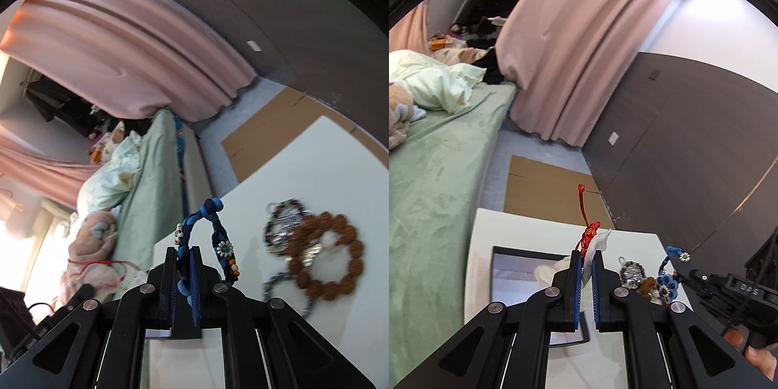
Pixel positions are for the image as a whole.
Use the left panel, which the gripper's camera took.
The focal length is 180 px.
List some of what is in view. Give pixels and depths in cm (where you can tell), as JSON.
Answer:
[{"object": "brown bead bracelet", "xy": [352, 248]}, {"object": "white table", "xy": [313, 168], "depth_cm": 20.7}, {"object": "blue braided bracelet", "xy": [219, 232]}]

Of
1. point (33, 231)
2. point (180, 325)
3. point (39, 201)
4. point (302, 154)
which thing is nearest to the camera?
point (180, 325)

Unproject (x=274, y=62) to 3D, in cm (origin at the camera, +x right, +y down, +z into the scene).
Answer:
(50.9, -81.7, 84.0)

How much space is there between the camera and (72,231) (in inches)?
66.92

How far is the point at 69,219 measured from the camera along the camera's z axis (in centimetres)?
197.9

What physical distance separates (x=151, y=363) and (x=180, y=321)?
0.150m

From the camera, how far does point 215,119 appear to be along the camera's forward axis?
159.3cm

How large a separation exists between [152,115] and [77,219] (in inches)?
60.21

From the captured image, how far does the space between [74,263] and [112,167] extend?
2.531 feet

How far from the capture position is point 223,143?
128.5cm

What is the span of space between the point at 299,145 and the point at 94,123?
2429 millimetres

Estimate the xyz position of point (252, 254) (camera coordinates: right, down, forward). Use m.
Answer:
(0.077, 0.077, 0.223)

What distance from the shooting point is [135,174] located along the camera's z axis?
831 millimetres

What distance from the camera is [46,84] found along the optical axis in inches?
52.83

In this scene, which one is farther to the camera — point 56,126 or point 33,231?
point 56,126

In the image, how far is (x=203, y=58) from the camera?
1152 mm

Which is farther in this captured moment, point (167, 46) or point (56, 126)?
point (56, 126)

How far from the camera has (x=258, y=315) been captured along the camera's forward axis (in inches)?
2.39
